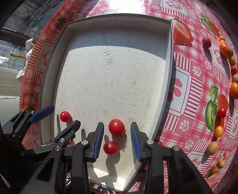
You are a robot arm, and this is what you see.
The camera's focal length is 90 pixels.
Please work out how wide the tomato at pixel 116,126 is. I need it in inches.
0.9in.
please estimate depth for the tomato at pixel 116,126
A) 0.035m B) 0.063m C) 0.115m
C
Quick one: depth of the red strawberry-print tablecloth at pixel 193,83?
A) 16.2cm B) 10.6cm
B
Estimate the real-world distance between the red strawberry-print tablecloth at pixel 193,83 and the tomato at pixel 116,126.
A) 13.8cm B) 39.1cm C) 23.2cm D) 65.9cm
A
